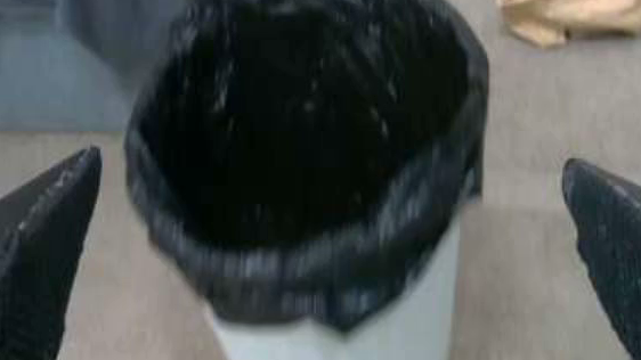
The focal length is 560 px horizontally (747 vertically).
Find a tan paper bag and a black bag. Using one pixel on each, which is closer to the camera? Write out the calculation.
Tan paper bag: at (551, 7), depth ≈ 72.6 cm
Black bag: at (303, 144), depth ≈ 53.5 cm
Comparison: 53.5 < 72.6
Closer to the camera: black bag
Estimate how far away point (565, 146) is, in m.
0.646
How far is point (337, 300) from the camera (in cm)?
30.7
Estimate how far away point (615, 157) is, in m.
0.622
